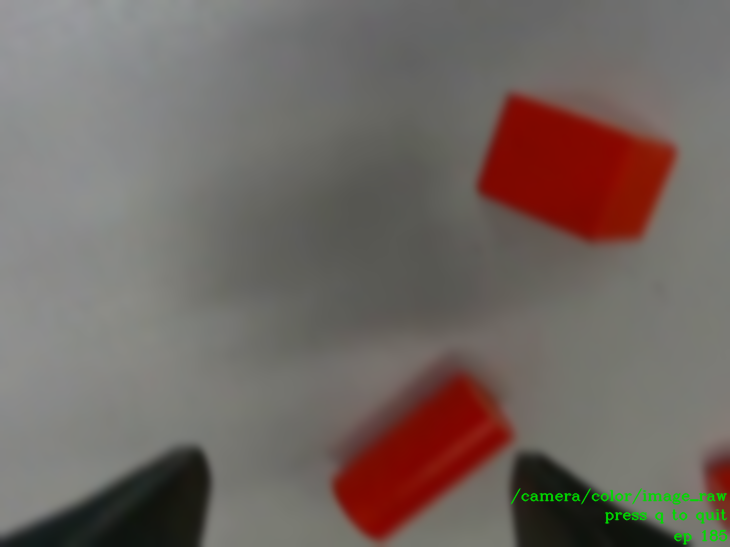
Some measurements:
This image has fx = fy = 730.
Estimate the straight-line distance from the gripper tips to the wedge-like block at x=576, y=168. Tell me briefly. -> Distance is 8.7 cm.
